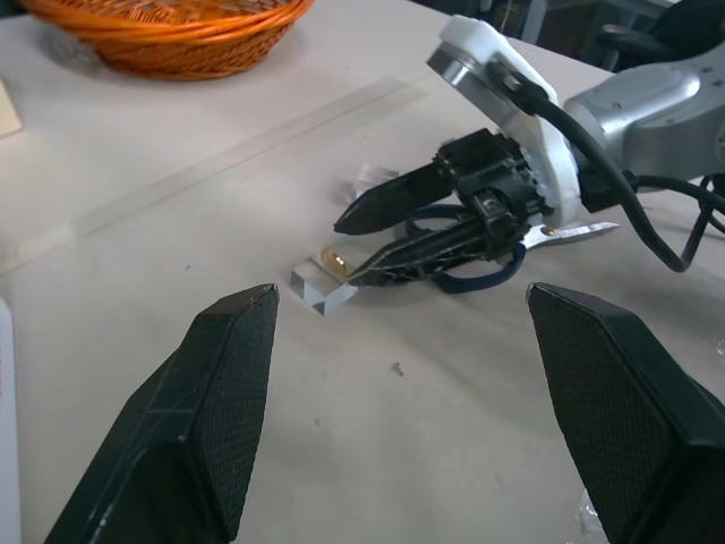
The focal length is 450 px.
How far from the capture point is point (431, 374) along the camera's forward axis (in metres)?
0.236

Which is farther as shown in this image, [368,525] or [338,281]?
[338,281]

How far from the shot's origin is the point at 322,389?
224mm

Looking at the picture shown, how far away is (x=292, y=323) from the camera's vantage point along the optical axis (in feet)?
0.822

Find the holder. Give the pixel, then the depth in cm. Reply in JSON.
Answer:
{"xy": [321, 286], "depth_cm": 26.0}

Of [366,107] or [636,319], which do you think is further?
[366,107]

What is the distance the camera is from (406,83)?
0.470 metres

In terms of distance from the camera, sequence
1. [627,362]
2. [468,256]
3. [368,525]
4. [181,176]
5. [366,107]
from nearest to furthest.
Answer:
[627,362], [368,525], [468,256], [181,176], [366,107]

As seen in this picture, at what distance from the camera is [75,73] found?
427mm

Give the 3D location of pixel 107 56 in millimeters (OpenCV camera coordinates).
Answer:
(-239, -206, 410)

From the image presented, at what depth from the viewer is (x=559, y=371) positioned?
9.0 cm

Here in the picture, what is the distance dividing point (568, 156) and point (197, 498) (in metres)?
0.204

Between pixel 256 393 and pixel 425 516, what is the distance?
137mm

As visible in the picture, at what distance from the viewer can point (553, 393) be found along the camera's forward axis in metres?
0.093

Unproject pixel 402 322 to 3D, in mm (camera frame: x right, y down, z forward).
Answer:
(23, 27, 257)

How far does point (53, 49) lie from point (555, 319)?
0.569m

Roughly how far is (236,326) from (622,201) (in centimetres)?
19.3

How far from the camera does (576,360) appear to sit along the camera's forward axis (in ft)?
0.266
